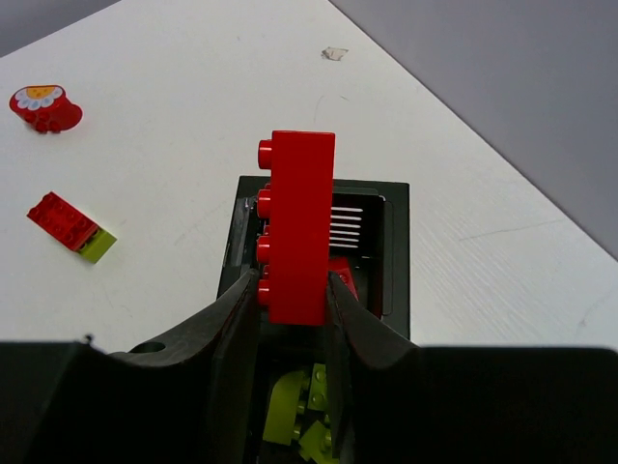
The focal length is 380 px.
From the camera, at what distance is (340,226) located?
273 millimetres

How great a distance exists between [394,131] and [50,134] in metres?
0.391

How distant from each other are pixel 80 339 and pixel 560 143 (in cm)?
45.6

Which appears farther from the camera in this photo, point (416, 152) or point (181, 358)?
point (416, 152)

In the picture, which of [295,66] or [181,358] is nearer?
[181,358]

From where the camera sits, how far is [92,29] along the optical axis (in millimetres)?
499

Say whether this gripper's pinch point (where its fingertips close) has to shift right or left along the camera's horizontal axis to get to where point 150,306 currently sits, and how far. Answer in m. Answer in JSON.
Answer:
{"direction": "left", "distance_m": 0.140}

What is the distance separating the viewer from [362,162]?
1.283 ft

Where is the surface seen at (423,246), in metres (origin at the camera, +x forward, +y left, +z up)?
(0.352, -0.106, -0.009)

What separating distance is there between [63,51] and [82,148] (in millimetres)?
168

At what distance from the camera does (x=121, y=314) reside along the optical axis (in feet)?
1.128

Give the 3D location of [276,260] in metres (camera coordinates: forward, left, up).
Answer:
(0.131, 0.011, -0.008)

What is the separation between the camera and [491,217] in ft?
1.178

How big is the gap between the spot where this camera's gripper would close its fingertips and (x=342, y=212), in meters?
0.112

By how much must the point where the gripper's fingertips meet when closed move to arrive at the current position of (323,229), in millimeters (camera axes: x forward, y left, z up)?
(-21, -11, 19)

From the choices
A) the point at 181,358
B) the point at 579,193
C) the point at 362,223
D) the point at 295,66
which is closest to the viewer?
the point at 181,358

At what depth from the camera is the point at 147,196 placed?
39.1cm

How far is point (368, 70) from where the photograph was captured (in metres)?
0.440

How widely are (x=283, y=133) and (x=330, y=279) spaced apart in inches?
2.05

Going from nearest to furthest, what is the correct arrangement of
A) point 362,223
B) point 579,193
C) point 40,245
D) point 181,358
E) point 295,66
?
point 181,358
point 362,223
point 579,193
point 40,245
point 295,66

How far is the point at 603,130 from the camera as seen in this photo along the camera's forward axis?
0.285 metres

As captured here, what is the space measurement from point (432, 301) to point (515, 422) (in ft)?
1.045

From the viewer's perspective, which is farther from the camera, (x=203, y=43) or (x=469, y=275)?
(x=203, y=43)

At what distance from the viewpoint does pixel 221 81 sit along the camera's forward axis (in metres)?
0.448

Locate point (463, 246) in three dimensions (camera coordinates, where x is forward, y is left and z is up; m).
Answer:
(0.349, -0.143, -0.009)

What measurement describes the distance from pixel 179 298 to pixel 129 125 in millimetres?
220

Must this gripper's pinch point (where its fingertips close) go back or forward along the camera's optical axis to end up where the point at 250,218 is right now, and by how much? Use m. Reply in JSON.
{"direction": "forward", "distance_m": 0.078}
